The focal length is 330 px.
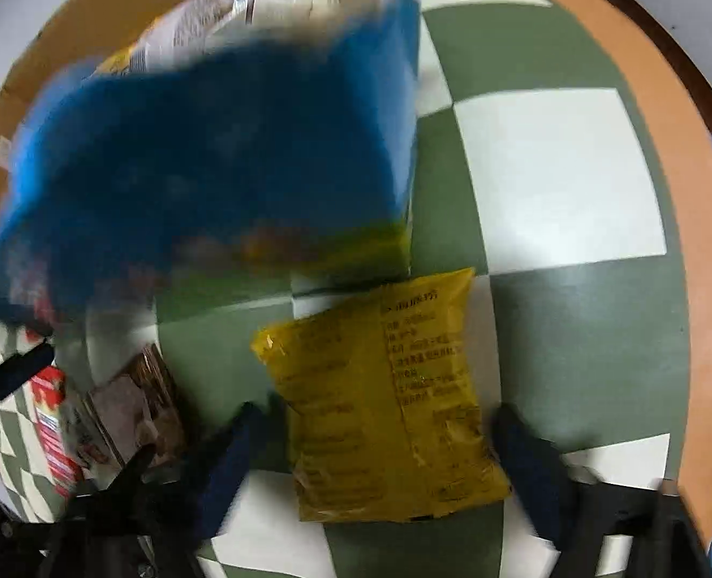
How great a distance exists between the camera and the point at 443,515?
0.373 feet

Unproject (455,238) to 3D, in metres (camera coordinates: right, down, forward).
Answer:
(0.037, -0.019, 0.120)

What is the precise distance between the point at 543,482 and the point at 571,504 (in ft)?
0.039

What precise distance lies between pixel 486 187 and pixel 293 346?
96 millimetres

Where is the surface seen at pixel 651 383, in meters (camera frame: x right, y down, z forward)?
(0.121, 0.036, 0.092)

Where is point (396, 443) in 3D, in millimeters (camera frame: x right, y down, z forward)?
(14, 56, 111)

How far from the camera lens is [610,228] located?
10.0 centimetres

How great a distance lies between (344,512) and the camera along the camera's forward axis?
11.3 centimetres

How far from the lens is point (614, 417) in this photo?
0.317ft

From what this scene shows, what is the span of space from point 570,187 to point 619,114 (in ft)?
0.172

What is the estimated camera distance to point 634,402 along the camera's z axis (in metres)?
0.094

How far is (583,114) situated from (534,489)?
0.146 meters

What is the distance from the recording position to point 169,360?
0.494 feet

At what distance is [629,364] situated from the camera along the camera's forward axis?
0.315 feet

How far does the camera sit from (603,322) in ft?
0.331

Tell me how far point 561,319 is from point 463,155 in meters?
0.075

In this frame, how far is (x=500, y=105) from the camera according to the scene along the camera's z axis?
116 millimetres

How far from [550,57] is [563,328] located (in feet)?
0.422
